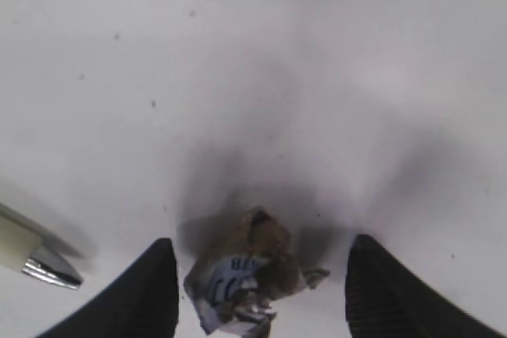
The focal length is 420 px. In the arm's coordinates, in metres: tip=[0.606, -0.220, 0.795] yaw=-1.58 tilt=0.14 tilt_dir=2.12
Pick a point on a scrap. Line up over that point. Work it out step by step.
Scrap: at (240, 284)
Going straight down, the gripper lands at: (258, 249)
Gap right in the image ≈ -0.003 m
Gap up in the image ≈ 0.005 m (measured parallel to the ground, though from here the point appears below the landing spot)
Image right, in the arm's axes = (cos(yaw), sin(yaw)) = (cos(-1.58), sin(-1.58)) = (-0.009, -1.000)
Image up, in the arm's axes = (-sin(yaw), cos(yaw)) = (1.000, -0.009)
Move = gap right × image right + gap up × image up = -0.003 × (-0.009, -1.000) + 0.005 × (1.000, -0.009) = (0.005, 0.003) m
Goal = tip + move = (0.606, -0.220) + (0.005, 0.003) = (0.611, -0.217) m
Distance to move = √(0.005² + 0.003²) = 0.006 m
Lined up already (within 0.02 m)? 0.006 < 0.02, so yes
